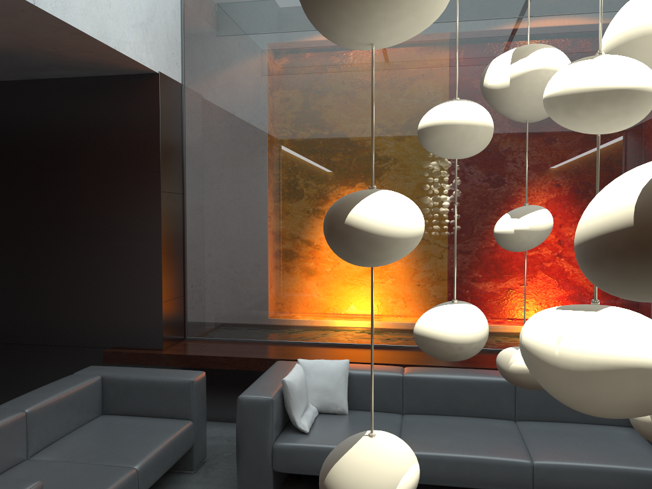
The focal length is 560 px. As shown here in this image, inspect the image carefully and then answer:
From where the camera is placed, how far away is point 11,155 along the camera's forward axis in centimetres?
511

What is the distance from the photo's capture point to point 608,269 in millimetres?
216

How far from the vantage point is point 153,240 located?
490cm

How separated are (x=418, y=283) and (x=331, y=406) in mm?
1547

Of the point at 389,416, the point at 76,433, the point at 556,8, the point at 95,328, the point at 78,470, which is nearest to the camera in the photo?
the point at 78,470

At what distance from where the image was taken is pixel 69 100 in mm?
4990

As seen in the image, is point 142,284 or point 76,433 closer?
point 76,433

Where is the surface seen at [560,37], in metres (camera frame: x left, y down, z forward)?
(-1.95, -1.72, 4.70)

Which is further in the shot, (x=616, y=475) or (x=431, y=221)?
(x=431, y=221)

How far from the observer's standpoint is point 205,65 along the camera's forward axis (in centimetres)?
525

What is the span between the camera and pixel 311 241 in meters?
5.14

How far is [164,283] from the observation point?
496cm

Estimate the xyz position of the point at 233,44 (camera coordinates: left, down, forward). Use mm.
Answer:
(853, -1844, 5199)

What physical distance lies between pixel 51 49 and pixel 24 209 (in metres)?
1.63

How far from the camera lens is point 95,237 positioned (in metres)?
5.00

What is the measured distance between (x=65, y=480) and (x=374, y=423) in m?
1.86

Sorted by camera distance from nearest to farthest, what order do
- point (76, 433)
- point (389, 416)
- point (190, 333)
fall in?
1. point (76, 433)
2. point (389, 416)
3. point (190, 333)

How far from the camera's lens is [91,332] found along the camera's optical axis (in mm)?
5042

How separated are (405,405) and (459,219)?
5.75 feet

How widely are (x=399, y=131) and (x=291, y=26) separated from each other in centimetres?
137

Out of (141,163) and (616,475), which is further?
(141,163)

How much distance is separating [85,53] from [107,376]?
2412 mm

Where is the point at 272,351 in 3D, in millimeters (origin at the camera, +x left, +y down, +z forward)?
(466, 930, 4895)
